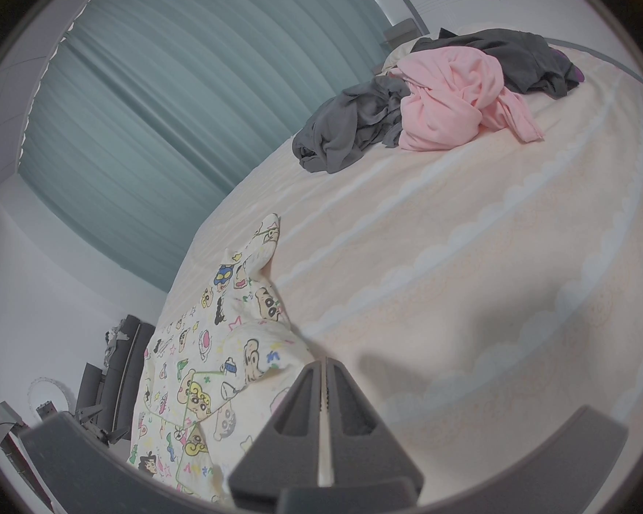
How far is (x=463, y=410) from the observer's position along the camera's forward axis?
0.209 ft

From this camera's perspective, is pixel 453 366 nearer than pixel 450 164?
Yes

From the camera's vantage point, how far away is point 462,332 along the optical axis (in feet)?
0.28

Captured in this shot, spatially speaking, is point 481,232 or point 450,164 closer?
point 481,232

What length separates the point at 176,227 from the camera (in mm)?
1454

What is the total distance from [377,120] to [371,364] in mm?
294

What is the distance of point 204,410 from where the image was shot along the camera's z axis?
155mm

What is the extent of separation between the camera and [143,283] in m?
1.65

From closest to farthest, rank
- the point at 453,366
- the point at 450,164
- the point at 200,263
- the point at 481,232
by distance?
the point at 453,366 < the point at 481,232 < the point at 450,164 < the point at 200,263

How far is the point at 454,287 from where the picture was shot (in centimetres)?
10.3

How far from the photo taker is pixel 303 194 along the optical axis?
1.052 feet

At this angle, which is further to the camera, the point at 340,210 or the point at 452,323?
the point at 340,210

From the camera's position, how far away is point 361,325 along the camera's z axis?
0.13 m

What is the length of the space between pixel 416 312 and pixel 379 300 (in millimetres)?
28

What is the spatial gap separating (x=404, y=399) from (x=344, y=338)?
58 mm

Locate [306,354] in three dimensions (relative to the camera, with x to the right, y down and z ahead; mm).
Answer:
(-10, 64, 114)

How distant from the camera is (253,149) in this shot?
4.017 ft

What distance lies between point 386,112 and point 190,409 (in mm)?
471

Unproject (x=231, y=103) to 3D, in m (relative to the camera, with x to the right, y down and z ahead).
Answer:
(-0.596, -1.031, 0.984)

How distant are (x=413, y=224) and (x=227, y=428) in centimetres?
26.0

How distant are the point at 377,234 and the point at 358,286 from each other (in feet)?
0.17

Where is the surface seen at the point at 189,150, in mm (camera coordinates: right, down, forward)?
(-954, -788, 1098)

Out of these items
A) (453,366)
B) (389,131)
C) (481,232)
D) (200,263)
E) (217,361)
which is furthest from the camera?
(200,263)
